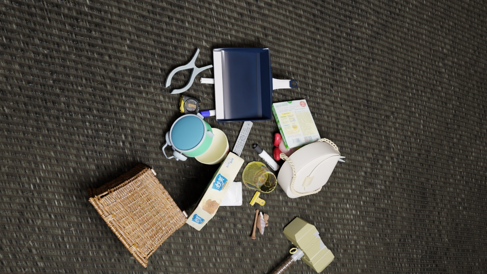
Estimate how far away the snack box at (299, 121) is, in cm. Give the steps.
Edges: (282, 101), (300, 146)
Real span: about 16.7 cm
Span in pixels = sqrt((300 - 282)^2 + (146 - 101)^2) = 48 px
Focal length: about 350 px
Depth = focal length * real span / span in pixels = 350 * 16.7 / 48 = 121.8 cm
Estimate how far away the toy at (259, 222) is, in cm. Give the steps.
Edges: (258, 209), (252, 239)
Real span: about 10.8 cm
Span in pixels = sqrt((258 - 252)^2 + (239 - 209)^2) = 31 px
Depth = focal length * real span / span in pixels = 350 * 10.8 / 31 = 121.9 cm
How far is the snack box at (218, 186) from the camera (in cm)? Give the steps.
Edges: (238, 156), (194, 228)
Real span: about 25.5 cm
Span in pixels = sqrt((238 - 194)^2 + (228 - 156)^2) = 84 px
Depth = focal length * real span / span in pixels = 350 * 25.5 / 84 = 106.2 cm
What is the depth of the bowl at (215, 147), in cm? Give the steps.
Edges: (222, 130), (202, 163)
Real span: about 12.2 cm
Span in pixels = sqrt((222 - 202)^2 + (163 - 130)^2) = 39 px
Depth = focal length * real span / span in pixels = 350 * 12.2 / 39 = 109.5 cm
